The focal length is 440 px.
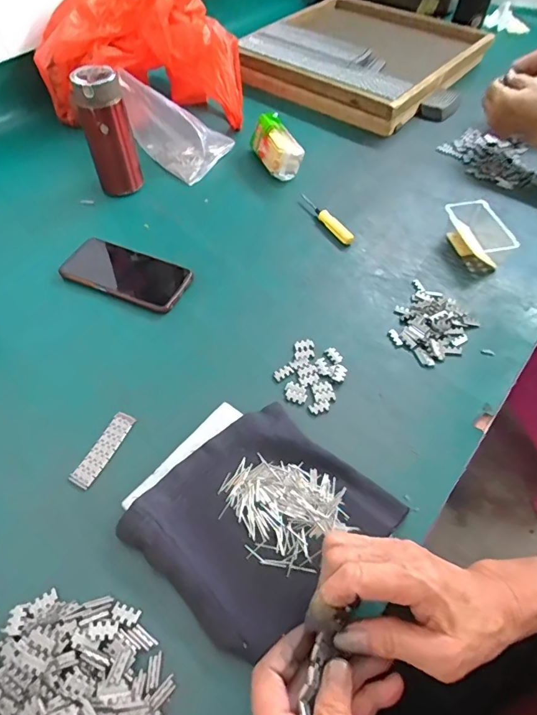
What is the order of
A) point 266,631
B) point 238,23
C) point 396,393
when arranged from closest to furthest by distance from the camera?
point 266,631, point 396,393, point 238,23

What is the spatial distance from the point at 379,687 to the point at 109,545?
0.23m

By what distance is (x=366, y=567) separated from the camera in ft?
0.93

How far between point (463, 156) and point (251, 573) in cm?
69.0

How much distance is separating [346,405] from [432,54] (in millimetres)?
830

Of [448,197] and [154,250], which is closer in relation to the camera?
[154,250]

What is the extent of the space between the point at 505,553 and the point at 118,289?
997mm

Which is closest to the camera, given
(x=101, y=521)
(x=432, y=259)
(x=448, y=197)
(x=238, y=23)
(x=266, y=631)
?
(x=266, y=631)

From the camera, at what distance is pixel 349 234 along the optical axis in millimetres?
600

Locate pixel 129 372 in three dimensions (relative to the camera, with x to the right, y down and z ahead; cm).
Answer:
(-16.3, 1.7, 51.2)

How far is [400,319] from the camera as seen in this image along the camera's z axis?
531mm

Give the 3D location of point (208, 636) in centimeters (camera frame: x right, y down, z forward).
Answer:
(-4.6, 21.3, 34.1)

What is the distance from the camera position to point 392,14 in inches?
36.44

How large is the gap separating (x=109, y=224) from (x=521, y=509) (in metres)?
1.05

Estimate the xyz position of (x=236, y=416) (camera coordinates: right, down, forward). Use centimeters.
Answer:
(-3.3, 5.9, 44.0)

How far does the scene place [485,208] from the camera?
58.7 centimetres

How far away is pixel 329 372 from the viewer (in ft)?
1.59

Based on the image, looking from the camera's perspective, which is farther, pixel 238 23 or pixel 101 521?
pixel 238 23

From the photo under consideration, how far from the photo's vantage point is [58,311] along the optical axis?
534 millimetres

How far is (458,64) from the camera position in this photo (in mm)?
809

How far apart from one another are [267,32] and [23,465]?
92.9 centimetres

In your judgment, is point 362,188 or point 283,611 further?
point 362,188

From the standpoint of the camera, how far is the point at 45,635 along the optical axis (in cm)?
32.9
